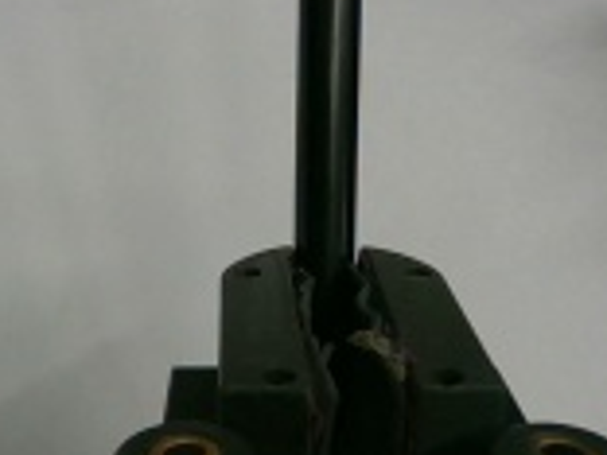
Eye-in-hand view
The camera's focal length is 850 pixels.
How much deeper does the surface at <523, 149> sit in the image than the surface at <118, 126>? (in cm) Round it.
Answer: 6cm
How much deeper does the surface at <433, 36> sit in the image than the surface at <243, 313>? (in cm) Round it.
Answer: 19cm
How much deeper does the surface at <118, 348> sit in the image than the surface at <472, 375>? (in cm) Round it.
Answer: 8cm
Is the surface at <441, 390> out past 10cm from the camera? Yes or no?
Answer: no
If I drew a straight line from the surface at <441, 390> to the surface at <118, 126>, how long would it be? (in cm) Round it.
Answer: 14cm
